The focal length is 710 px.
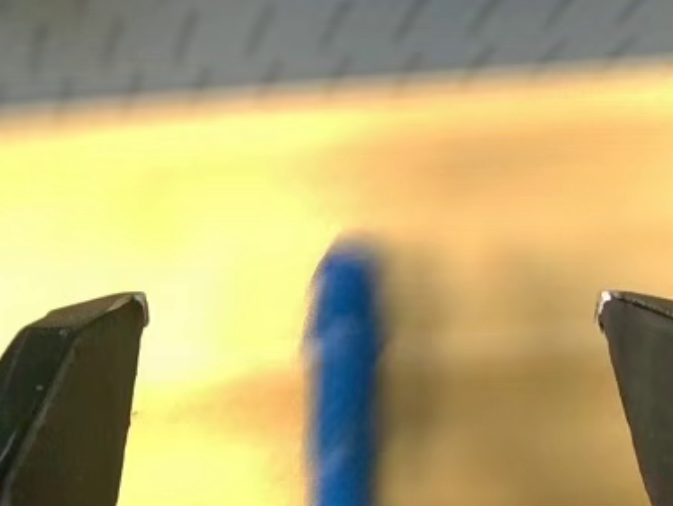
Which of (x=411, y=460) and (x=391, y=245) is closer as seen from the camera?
(x=411, y=460)

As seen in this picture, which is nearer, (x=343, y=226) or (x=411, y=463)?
(x=411, y=463)

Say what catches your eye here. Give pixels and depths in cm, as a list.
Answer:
- blue handle [343,426]: 18.4 cm

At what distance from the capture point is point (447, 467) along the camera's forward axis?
0.629ft

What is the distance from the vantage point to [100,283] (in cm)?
23.5

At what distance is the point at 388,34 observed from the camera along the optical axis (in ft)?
0.771

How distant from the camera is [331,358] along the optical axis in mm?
192

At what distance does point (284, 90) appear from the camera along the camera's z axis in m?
0.255

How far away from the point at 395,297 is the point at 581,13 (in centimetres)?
11.1

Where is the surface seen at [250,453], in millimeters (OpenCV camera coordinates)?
(-24, 57, 199)

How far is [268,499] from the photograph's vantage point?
0.631 feet

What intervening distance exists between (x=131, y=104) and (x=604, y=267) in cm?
17.5

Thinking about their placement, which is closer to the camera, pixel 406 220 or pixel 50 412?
pixel 50 412

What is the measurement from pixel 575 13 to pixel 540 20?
0.011m

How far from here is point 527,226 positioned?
231 millimetres

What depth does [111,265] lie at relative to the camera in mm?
238

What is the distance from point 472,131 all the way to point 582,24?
50 millimetres

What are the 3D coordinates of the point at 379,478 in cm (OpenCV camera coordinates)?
(1.2, 6.2, 19.2)
